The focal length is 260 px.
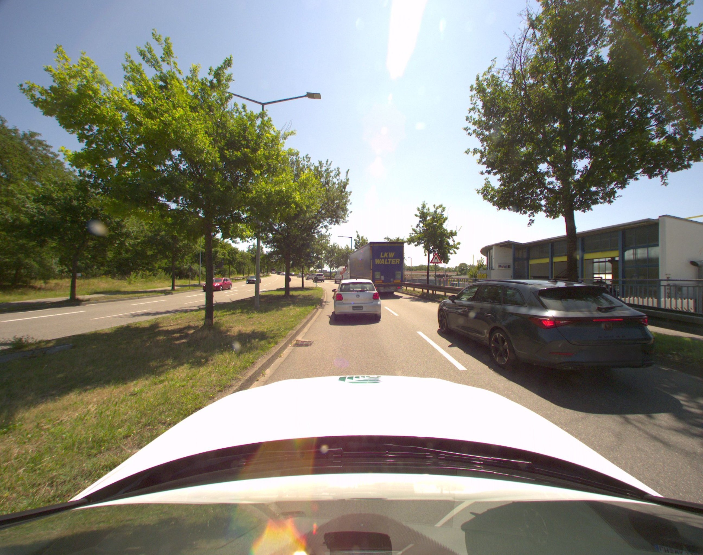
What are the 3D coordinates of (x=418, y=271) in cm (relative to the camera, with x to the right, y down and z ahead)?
(1832, -132, 7808)

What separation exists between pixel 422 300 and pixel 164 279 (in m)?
43.6

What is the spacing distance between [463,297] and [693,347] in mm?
3645

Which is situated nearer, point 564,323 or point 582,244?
point 564,323

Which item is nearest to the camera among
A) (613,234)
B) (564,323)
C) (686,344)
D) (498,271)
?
(564,323)

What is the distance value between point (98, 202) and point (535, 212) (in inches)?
515

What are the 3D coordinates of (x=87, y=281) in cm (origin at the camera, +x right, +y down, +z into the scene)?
(-3060, 61, 2992)

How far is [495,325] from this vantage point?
4547 millimetres

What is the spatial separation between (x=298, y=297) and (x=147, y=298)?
48.2ft

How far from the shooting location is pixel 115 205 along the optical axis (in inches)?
263

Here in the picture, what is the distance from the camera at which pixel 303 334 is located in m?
7.09

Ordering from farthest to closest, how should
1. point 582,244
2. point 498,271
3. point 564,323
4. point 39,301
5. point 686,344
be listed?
point 498,271 → point 582,244 → point 39,301 → point 686,344 → point 564,323

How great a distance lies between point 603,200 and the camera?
21.9ft

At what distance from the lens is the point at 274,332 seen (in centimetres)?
650

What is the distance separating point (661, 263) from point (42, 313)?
35943mm

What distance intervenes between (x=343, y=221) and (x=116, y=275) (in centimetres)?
3443

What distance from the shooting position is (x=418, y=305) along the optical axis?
13.4m

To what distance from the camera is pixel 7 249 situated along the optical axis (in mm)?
20930

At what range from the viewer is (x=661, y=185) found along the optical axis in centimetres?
660

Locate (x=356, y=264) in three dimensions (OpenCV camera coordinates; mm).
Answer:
(3, -1152, 27163)

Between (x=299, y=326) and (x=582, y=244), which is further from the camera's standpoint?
(x=582, y=244)

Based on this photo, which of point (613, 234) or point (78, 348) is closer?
point (78, 348)

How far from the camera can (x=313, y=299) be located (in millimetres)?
15690
